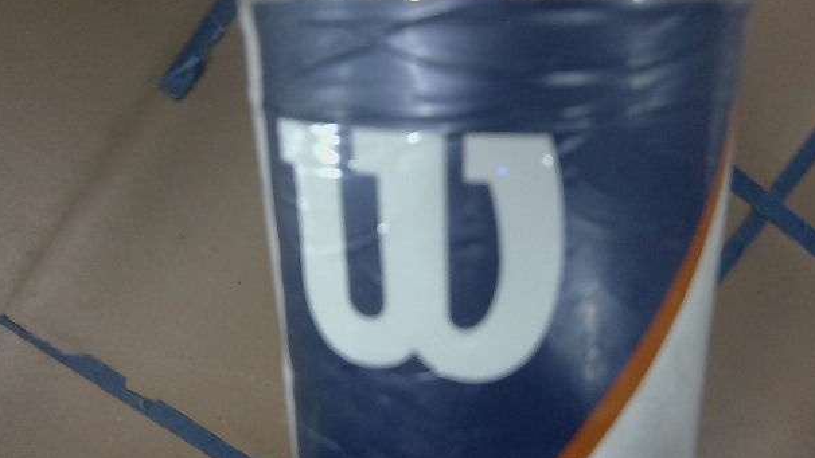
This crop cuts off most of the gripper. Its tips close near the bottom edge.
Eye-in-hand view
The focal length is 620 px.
Seen from the gripper's frame, the fingertips reach the can at pixel (494, 92) by moving one centimetre to the right, nine centimetres up and one centimetre forward.
